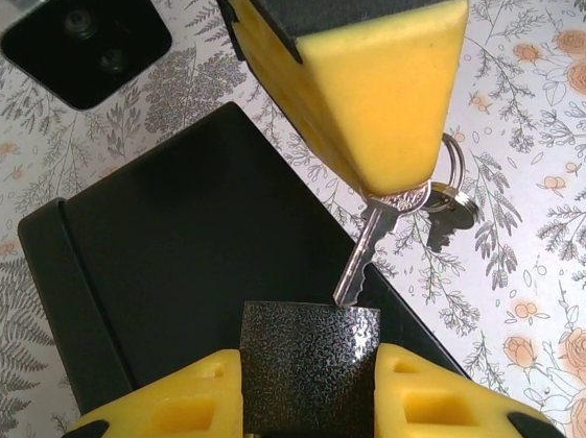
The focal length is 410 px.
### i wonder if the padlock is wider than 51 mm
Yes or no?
no

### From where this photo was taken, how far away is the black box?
121 mm

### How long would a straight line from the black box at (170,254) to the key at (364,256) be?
59 mm

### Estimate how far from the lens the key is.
97 mm

